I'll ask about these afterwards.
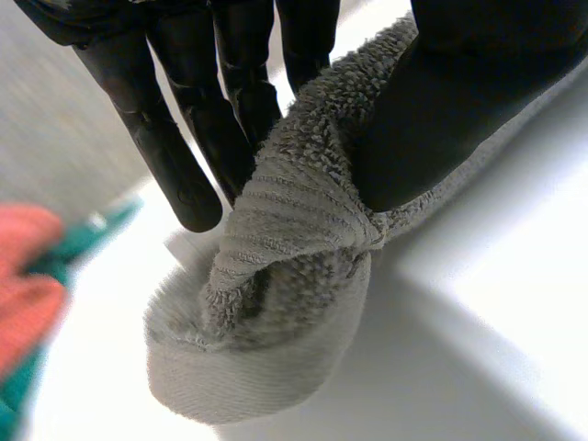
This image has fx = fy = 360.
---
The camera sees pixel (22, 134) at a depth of 577 millimetres.
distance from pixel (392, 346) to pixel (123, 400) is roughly 178 millimetres
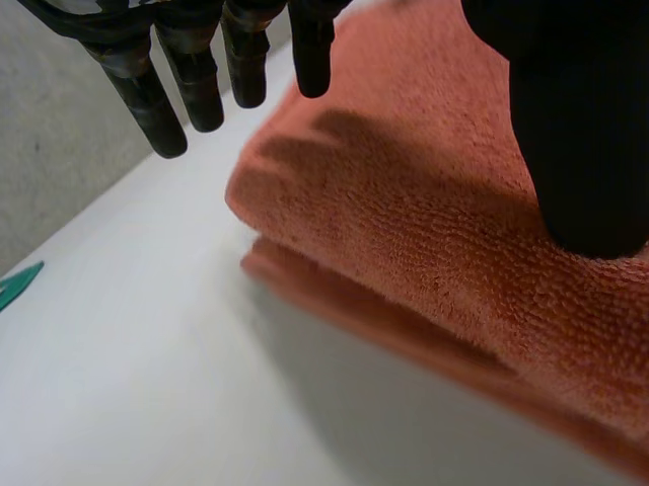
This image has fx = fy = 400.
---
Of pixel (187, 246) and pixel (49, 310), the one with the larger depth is pixel (49, 310).
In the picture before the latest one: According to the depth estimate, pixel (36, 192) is 610 millimetres from the camera.
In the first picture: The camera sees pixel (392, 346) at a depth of 153 millimetres.
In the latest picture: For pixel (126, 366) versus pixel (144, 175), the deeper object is pixel (144, 175).
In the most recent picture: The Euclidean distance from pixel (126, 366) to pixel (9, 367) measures 164 millimetres.
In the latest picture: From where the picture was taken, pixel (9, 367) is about 318 millimetres away.
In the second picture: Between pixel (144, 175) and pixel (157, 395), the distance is 421 millimetres.
